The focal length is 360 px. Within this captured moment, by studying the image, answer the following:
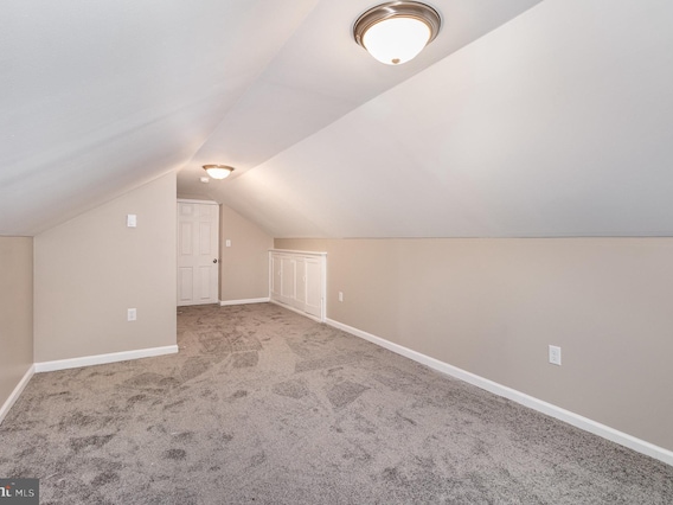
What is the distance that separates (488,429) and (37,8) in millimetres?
2680

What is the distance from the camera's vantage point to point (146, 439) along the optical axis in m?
2.15

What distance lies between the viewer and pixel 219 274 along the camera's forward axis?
6.64 meters

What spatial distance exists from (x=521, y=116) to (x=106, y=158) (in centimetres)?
211

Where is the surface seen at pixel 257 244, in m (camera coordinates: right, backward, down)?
(-1.50, -6.83, -0.15)

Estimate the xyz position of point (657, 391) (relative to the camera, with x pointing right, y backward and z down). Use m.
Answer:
(1.78, -2.00, 0.77)

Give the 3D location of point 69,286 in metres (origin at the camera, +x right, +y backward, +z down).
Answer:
(-2.50, -3.37, 0.32)

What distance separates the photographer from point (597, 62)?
1.38 metres

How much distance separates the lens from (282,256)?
6.38 m

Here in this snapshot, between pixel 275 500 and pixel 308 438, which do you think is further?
pixel 308 438

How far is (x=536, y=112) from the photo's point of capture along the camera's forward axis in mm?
1700

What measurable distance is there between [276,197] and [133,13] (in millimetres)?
3930

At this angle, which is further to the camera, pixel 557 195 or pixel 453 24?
pixel 557 195

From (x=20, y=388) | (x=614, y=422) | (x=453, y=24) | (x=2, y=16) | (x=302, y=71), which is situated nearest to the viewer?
(x=2, y=16)

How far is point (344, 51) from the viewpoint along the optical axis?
1616 millimetres

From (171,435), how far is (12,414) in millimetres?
1205

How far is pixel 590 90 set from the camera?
1.49m

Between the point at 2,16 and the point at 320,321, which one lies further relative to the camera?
the point at 320,321

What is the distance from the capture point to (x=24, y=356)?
2.95 meters

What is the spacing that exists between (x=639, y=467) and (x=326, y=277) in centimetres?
372

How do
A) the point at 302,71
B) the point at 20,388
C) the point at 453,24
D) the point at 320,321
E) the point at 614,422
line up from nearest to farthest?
the point at 453,24
the point at 302,71
the point at 614,422
the point at 20,388
the point at 320,321

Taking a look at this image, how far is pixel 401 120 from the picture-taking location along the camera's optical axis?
218 cm

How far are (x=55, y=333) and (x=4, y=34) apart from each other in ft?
11.8
